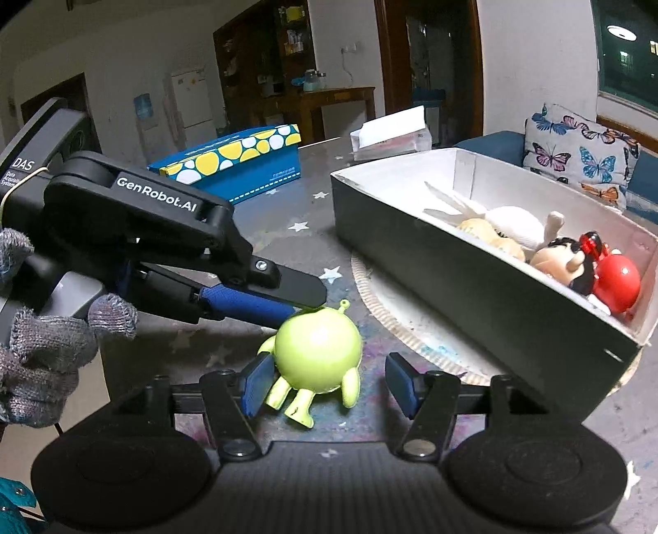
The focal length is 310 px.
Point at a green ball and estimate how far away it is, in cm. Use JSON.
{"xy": [318, 345], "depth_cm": 13.3}
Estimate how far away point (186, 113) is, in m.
3.375
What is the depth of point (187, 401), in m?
0.083
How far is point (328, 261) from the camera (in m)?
0.288
